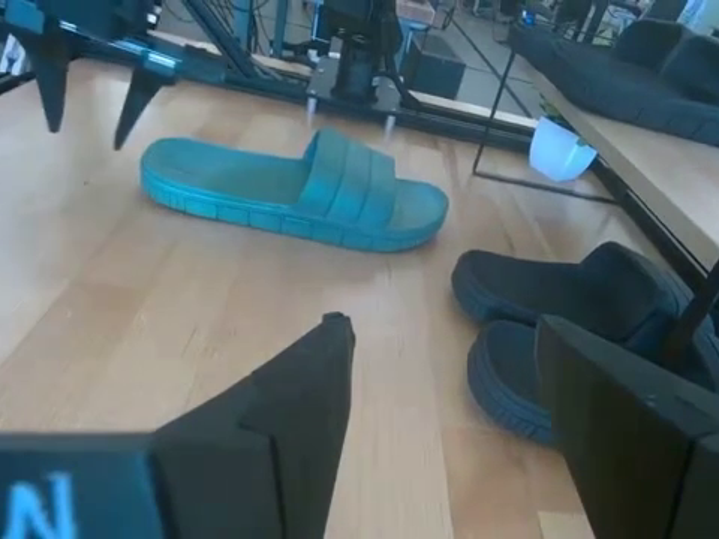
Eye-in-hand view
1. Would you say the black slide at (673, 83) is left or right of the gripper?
Right
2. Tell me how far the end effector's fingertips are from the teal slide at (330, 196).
11.7 inches
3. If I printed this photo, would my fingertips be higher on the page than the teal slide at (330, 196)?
No
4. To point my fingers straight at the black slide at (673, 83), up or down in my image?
Up
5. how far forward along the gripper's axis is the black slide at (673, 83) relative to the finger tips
13.3 inches
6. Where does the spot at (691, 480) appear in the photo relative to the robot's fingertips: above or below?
Below
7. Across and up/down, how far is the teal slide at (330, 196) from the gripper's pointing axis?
2.5 inches left / 1.0 inches down
